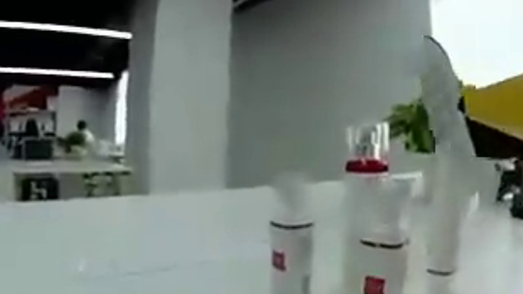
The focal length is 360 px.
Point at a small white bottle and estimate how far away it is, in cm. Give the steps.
Location: (291, 218)
Edges: (270, 248), (312, 248)
Apparent span = 312 - 270 = 42 px
True span ~ 3.5 cm
Distance from the camera = focal length * true span / apparent span = 360 * 3.5 / 42 = 30.0 cm
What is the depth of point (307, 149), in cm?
313.2
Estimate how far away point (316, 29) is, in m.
3.082
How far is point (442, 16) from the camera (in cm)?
219.8
